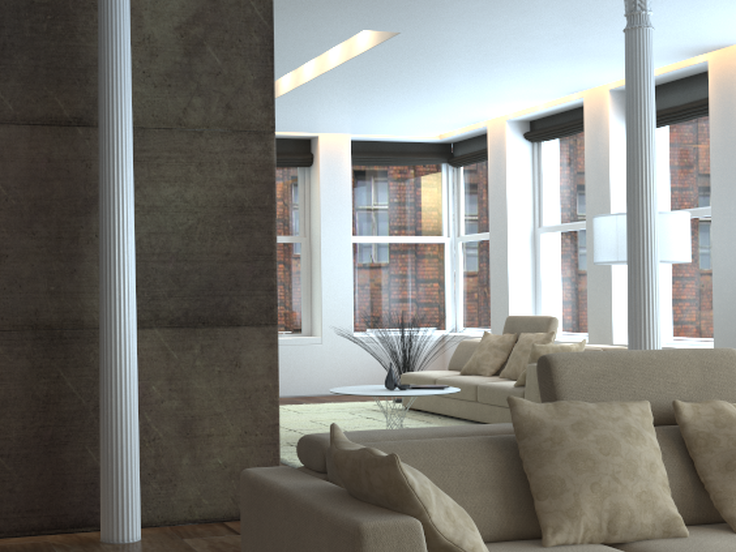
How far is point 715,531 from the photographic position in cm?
373

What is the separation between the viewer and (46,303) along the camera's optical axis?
18.1 ft

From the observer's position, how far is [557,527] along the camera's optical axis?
352 centimetres

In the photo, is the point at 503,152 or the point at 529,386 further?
the point at 503,152

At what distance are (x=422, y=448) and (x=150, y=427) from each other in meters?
2.44

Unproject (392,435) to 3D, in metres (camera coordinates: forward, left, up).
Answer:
(3.75, -0.08, -0.51)

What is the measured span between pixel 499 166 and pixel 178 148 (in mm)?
7325

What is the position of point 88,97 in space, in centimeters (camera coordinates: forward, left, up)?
(563, 138, 89)

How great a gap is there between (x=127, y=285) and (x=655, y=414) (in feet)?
8.34

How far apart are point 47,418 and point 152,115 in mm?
1595

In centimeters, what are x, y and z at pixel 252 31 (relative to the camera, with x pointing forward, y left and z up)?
(598, 60, 126)

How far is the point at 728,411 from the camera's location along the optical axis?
3.99 m

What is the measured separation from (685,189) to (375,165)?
4384 mm

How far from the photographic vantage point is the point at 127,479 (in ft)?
17.6

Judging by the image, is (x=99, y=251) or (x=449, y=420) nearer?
(x=99, y=251)

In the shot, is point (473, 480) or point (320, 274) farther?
point (320, 274)

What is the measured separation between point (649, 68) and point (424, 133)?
6941 millimetres

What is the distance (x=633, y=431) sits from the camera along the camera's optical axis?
3.75 metres

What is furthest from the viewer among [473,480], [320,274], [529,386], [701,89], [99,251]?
[320,274]

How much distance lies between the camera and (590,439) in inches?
144

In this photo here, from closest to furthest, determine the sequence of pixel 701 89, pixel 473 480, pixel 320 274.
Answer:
pixel 473 480, pixel 701 89, pixel 320 274

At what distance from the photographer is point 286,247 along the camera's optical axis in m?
13.5

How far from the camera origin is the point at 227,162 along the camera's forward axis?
19.4 ft
